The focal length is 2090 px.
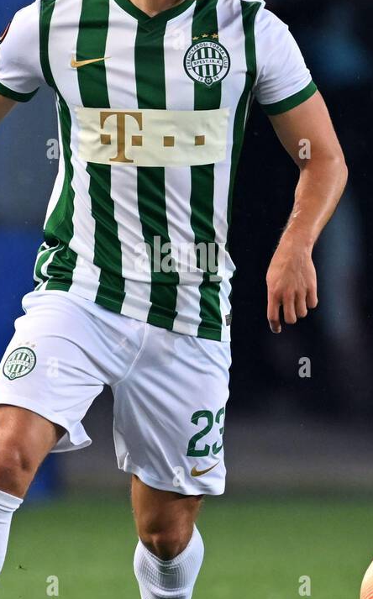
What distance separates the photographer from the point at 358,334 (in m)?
12.5

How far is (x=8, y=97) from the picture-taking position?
564cm

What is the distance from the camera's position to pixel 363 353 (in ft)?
41.2

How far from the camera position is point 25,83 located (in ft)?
18.5

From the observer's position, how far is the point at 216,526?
10243mm

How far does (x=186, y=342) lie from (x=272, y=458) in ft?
22.8

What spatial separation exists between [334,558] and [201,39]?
4.13 m

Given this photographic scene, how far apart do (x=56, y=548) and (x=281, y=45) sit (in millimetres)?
4332

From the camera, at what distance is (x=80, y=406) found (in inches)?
209

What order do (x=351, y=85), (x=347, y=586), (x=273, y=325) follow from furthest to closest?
(x=351, y=85), (x=347, y=586), (x=273, y=325)

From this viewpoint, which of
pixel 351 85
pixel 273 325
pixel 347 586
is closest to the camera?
pixel 273 325

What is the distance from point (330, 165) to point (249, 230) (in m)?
5.58

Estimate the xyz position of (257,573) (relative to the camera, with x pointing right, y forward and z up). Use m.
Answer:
(0.31, 8.98, -1.18)

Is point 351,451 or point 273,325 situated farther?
point 351,451

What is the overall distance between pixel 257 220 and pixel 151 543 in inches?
214

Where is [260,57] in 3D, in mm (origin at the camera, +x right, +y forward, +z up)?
(199, 5594, 648)

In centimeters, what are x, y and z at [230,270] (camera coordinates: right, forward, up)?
(12, 579, 8)

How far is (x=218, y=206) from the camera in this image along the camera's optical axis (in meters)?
5.64

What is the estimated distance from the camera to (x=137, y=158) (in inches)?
218

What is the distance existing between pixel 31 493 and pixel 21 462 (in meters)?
5.87

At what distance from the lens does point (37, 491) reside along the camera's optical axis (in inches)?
433

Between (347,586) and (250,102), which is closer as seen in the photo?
(250,102)

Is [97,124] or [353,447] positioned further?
[353,447]
